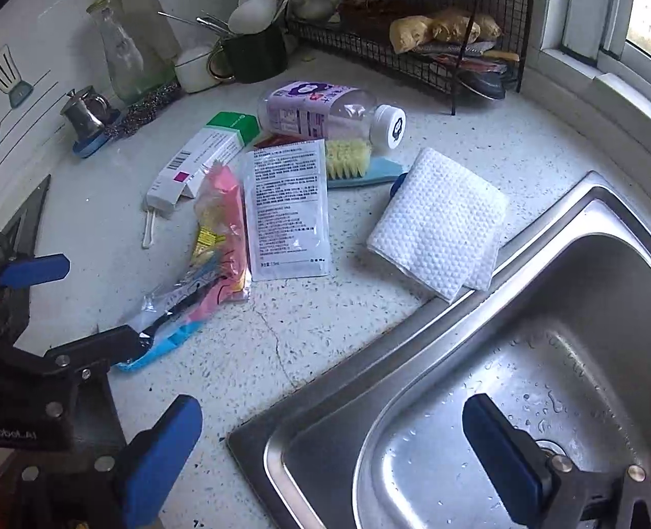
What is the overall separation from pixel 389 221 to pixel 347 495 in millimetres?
165

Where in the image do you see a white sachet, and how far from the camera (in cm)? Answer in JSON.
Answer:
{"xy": [288, 208], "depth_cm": 21.0}

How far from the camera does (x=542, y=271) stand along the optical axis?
0.191 meters

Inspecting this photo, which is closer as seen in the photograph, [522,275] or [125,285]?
[522,275]

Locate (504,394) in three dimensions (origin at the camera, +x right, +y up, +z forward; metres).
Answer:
(0.220, -0.152, 0.307)

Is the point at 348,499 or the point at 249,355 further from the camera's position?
the point at 249,355

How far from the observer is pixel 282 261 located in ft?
0.690

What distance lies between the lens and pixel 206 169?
0.903ft

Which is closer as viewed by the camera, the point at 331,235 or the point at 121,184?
the point at 331,235

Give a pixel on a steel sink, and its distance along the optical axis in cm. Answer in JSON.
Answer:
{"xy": [561, 367], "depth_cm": 30.2}

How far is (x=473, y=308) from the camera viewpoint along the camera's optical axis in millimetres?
179

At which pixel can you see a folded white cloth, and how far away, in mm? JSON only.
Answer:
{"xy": [439, 229], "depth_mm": 184}

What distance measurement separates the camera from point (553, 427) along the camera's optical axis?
0.270 m

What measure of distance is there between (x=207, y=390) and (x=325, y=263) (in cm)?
11.5

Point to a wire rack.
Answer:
(433, 45)

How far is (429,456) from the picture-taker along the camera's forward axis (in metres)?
0.243

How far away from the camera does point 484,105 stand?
0.973 feet

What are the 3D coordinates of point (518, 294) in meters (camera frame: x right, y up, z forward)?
(0.135, -0.017, 0.185)

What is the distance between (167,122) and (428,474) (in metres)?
0.571

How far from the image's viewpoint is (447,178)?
0.636 ft

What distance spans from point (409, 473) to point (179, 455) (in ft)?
0.791

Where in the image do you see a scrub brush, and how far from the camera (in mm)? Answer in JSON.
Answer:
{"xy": [357, 162], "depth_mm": 229}
